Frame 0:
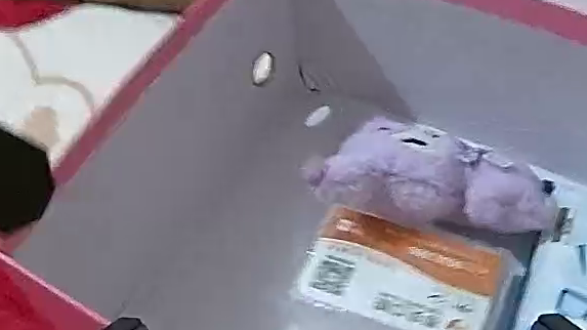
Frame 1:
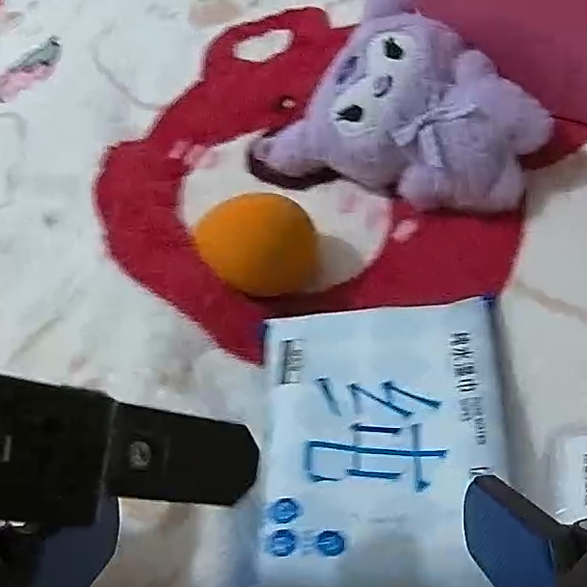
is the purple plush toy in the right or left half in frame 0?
right

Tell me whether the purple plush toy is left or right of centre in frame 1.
right

